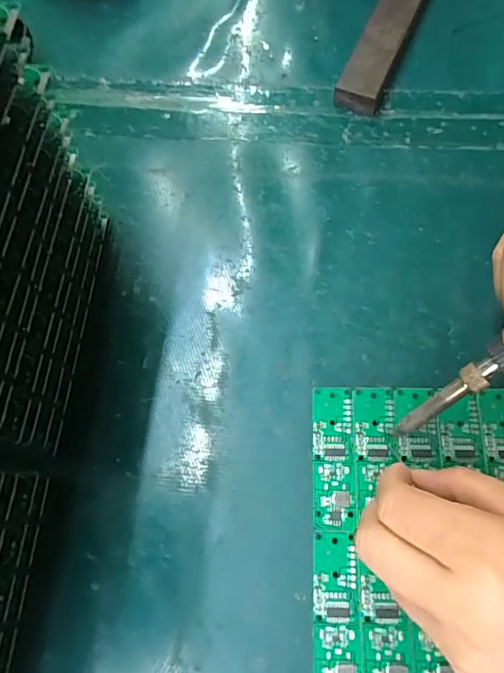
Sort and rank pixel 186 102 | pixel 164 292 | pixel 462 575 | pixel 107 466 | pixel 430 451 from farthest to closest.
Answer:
pixel 186 102 → pixel 164 292 → pixel 107 466 → pixel 430 451 → pixel 462 575

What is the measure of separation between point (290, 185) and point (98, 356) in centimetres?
15.9

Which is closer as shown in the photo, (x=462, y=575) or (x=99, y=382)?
(x=462, y=575)

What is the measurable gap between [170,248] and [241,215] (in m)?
0.049

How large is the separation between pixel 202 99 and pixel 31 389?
0.747ft

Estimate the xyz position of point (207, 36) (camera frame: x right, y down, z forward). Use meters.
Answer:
(-0.034, -0.228, 0.353)

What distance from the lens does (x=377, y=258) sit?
11.27 inches

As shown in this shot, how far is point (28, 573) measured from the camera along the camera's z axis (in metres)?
0.246

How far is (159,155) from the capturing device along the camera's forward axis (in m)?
0.322

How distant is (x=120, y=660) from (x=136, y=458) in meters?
0.089

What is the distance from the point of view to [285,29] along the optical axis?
34.9 cm

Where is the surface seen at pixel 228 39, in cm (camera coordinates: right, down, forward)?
(-1.7, -22.4, 35.0)

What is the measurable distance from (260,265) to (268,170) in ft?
0.227

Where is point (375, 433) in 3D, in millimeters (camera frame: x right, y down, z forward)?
(63, 49, 242)

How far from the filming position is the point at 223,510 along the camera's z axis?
0.813ft

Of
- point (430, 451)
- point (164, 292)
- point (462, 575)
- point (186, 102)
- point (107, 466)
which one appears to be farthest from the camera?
point (186, 102)

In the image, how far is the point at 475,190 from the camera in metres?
0.294

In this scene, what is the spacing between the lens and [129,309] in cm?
28.9

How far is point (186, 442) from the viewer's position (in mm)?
261

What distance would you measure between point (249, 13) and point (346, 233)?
0.671ft

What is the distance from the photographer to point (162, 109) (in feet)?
1.096

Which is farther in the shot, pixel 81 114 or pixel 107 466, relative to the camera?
pixel 81 114

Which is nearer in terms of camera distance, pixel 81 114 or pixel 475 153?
pixel 475 153
